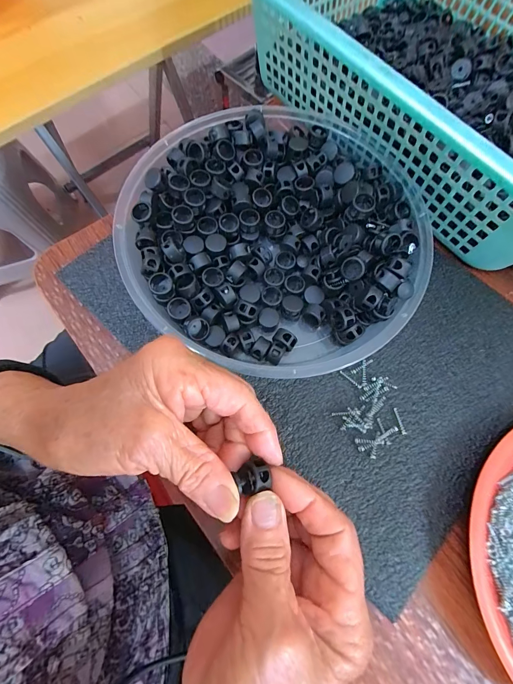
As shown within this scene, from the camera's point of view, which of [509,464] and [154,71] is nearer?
[509,464]

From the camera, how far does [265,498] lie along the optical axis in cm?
15.3

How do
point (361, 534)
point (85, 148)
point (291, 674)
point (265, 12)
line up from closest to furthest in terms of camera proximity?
point (291, 674) → point (361, 534) → point (265, 12) → point (85, 148)

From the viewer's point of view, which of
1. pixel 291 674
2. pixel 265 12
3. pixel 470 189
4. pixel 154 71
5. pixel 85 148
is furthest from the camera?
pixel 85 148

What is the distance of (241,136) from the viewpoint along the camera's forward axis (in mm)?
259

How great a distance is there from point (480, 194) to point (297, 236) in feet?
0.435

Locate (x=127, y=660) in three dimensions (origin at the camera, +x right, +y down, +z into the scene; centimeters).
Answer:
(-10.5, 26.0, 24.9)

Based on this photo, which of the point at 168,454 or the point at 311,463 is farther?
the point at 311,463

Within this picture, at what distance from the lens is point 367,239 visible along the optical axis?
0.236 m

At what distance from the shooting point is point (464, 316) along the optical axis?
25.5 cm

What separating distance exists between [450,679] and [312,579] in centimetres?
14.2

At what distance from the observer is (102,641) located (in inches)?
8.89

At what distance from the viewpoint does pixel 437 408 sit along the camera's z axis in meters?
0.231

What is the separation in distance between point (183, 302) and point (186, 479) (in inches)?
5.04

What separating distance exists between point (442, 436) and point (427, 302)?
109mm

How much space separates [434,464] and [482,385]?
0.248 feet

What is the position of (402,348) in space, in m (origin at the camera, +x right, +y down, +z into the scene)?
(0.117, 0.005, 0.243)

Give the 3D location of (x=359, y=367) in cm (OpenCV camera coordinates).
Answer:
(8.0, 2.0, 23.6)

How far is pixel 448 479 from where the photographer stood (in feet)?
0.707

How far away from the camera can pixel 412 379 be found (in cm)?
23.7

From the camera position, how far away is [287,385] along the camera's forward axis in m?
0.231

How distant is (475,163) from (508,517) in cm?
23.6
